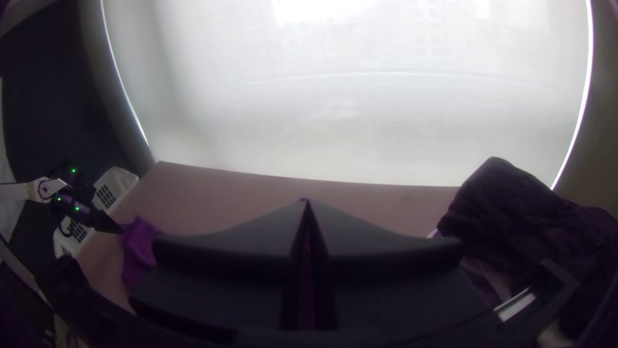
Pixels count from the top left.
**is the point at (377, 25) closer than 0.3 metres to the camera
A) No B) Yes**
A)

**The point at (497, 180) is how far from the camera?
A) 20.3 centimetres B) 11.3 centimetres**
A)

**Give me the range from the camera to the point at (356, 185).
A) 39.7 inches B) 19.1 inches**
B)

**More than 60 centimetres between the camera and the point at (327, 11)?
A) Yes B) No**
B)

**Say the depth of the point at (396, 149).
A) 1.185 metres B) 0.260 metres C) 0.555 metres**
C)

